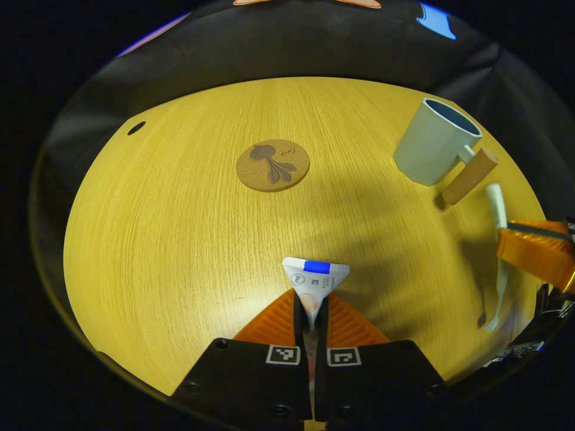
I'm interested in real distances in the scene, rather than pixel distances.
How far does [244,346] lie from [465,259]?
0.244 metres

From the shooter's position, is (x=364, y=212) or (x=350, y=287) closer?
(x=350, y=287)

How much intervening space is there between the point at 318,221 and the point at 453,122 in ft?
0.720

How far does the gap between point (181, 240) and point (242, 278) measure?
0.269 feet

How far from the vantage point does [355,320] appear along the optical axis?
9.4 centimetres

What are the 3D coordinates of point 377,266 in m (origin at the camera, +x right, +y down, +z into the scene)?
(0.081, 0.054, 0.157)

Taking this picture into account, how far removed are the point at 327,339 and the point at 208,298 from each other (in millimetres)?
120

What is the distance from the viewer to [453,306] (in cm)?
12.4

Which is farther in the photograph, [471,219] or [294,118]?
[294,118]

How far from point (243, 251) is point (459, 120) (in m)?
0.296

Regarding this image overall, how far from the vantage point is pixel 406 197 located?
19.0cm

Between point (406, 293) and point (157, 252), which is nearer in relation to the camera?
point (406, 293)

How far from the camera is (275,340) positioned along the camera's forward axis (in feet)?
0.258

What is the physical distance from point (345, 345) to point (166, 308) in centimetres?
17.5

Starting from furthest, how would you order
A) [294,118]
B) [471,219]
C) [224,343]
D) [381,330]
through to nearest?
[294,118], [471,219], [381,330], [224,343]

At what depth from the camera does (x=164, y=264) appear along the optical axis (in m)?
0.168

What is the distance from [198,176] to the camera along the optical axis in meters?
0.220

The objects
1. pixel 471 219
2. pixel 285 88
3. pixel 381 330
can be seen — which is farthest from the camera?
pixel 285 88

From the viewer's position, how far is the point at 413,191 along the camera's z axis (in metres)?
0.194

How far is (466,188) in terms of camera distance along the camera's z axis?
4.82 inches

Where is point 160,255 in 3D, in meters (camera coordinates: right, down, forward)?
(-0.141, 0.048, 0.173)

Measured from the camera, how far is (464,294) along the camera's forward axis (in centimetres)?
12.7

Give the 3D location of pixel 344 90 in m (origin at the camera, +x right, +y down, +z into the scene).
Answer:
(0.115, -0.325, 0.332)
